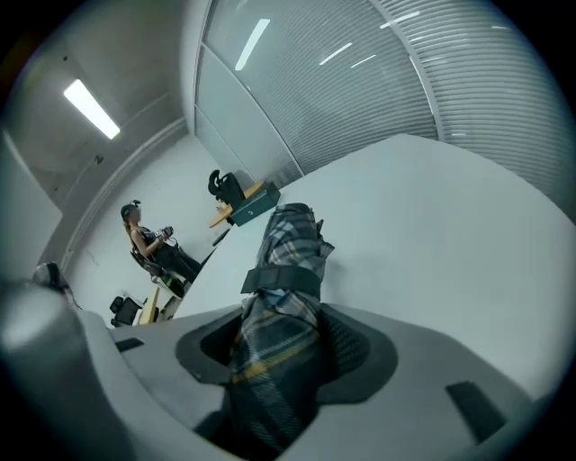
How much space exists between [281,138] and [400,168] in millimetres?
1062

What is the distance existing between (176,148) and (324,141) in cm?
299.8

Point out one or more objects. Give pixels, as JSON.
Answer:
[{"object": "umbrella", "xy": [286, 262]}]

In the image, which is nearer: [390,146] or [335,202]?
[335,202]

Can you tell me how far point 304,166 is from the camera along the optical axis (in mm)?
1132

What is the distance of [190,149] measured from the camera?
2161 millimetres

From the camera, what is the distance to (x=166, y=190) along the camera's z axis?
83.40 inches

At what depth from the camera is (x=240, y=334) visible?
0.249ft

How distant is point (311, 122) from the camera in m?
0.762

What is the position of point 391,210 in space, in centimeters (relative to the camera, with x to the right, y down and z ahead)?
(18.0, -3.7, 20.2)

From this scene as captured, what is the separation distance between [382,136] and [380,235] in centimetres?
72.5

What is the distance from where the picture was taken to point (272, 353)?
0.232 ft

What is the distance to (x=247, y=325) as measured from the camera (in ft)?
0.249

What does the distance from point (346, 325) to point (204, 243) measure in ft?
10.385

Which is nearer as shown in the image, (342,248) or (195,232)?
(342,248)

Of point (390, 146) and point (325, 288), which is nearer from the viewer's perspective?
point (325, 288)

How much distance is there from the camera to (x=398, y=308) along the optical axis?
105 mm

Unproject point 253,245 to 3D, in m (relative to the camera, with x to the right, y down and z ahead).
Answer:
(-0.105, 0.041, 0.397)
